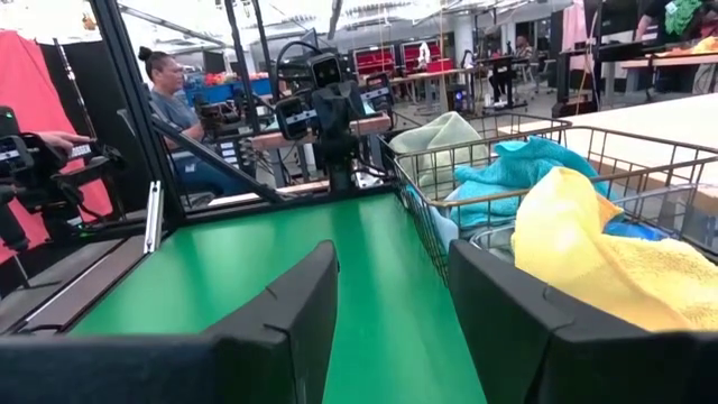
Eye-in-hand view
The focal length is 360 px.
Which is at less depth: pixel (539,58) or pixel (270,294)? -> pixel (270,294)
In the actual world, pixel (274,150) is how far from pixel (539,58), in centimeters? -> 420.2 centimetres
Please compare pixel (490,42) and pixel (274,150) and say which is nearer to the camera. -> pixel (274,150)
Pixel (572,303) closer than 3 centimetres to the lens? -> no
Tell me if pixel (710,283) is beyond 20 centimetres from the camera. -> yes
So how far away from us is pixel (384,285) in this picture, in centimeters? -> 44.4 centimetres
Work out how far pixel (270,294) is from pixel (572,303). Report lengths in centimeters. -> 5.7 centimetres
